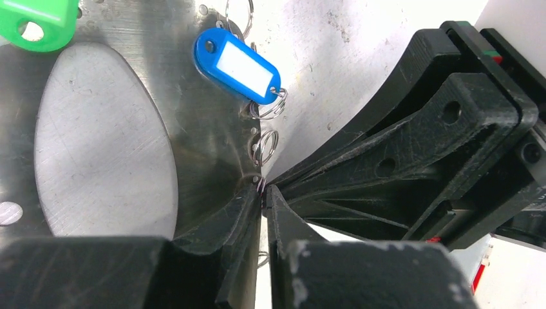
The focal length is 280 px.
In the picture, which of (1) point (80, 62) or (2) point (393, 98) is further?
(2) point (393, 98)

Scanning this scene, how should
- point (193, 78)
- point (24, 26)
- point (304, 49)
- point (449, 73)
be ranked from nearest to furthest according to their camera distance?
point (24, 26)
point (449, 73)
point (193, 78)
point (304, 49)

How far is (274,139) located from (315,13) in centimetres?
8.3

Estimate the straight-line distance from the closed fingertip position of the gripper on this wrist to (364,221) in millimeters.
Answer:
63

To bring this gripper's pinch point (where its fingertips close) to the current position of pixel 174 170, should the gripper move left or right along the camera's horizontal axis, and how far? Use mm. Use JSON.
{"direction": "left", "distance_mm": 42}

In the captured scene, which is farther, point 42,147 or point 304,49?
point 304,49

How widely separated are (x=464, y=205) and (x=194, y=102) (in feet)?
0.42

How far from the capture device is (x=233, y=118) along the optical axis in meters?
0.15

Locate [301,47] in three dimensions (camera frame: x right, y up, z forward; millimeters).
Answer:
(19, 68, 173)

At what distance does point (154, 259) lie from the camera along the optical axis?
0.03 metres

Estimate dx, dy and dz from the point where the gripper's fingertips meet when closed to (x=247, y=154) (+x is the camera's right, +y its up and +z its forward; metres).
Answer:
(-0.009, 0.019, 0.012)

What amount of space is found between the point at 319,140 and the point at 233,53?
0.10 m

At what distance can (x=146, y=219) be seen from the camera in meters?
0.13

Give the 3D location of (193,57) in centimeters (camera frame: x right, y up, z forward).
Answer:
(-3.6, 4.7, 13.0)

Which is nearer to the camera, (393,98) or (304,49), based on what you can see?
(393,98)

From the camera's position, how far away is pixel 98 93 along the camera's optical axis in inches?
4.25

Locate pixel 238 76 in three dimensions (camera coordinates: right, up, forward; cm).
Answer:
(-1.6, 4.0, 13.5)

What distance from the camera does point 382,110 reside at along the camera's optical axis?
128 mm

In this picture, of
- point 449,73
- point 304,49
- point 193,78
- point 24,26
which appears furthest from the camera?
point 304,49

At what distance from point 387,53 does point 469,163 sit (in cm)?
17.2

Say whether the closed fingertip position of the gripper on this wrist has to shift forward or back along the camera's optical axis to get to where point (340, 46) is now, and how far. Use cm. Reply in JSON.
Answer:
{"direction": "forward", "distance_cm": 4.7}

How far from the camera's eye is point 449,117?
9.5 cm

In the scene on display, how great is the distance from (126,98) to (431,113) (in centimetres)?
12.0

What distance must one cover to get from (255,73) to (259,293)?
147 millimetres

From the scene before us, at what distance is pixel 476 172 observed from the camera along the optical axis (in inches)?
3.95

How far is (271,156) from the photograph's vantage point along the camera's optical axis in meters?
0.17

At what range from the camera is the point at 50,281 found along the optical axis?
0.03m
